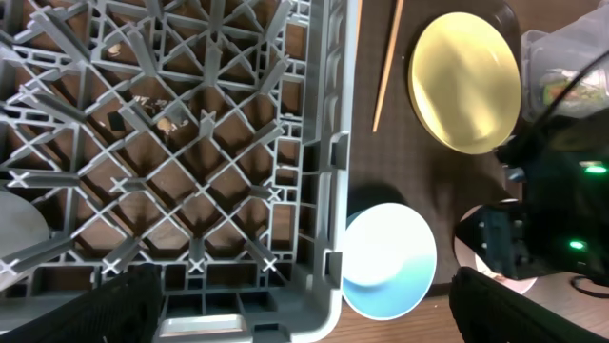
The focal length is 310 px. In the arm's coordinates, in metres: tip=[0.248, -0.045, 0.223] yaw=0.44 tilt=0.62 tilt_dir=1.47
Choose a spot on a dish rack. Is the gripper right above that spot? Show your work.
Dish rack: at (148, 85)
Spot straight below the gripper: (227, 220)
Error right in the picture ≈ -0.075 m
Error up in the picture ≈ 0.126 m
Picture right, in the arm's axes = (cos(yaw), sin(yaw)) = (cos(0.44), sin(0.44)) = (0.905, 0.426)
Picture up, in the arm's axes = (-sin(yaw), cos(yaw)) = (-0.426, 0.905)
Move = error right × picture right + error up × picture up = -0.075 × (0.905, 0.426) + 0.126 × (-0.426, 0.905) = (-0.122, 0.082) m
Target = tip + move = (0.248, -0.045) + (-0.122, 0.082) = (0.126, 0.037) m
Distance to move = √((-0.122)² + 0.082²) = 0.147 m
Lined up (within 0.02 m)? 0.147 ≥ 0.02, so no
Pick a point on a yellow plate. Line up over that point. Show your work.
Yellow plate: at (463, 77)
Spot straight below the gripper: (227, 220)
Error right in the picture ≈ 0.307 m
Error up in the picture ≈ 0.184 m
Picture right, in the arm's axes = (cos(yaw), sin(yaw)) = (cos(0.44), sin(0.44)) = (0.905, 0.426)
Picture up, in the arm's axes = (-sin(yaw), cos(yaw)) = (-0.426, 0.905)
Move = error right × picture right + error up × picture up = 0.307 × (0.905, 0.426) + 0.184 × (-0.426, 0.905) = (0.199, 0.297) m
Target = tip + move = (0.248, -0.045) + (0.199, 0.297) = (0.447, 0.252) m
Distance to move = √(0.199² + 0.297²) = 0.358 m
Lined up before moving (within 0.02 m)? 0.358 ≥ 0.02, so no
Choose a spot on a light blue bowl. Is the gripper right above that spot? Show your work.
Light blue bowl: at (383, 300)
Spot straight below the gripper: (227, 220)
Error right in the picture ≈ 0.167 m
Error up in the picture ≈ -0.090 m
Picture right, in the arm's axes = (cos(yaw), sin(yaw)) = (cos(0.44), sin(0.44)) = (0.905, 0.426)
Picture up, in the arm's axes = (-sin(yaw), cos(yaw)) = (-0.426, 0.905)
Move = error right × picture right + error up × picture up = 0.167 × (0.905, 0.426) + (-0.090) × (-0.426, 0.905) = (0.189, -0.010) m
Target = tip + move = (0.248, -0.045) + (0.189, -0.010) = (0.437, -0.055) m
Distance to move = √(0.189² + (-0.010)²) = 0.189 m
Lined up (within 0.02 m)? 0.189 ≥ 0.02, so no
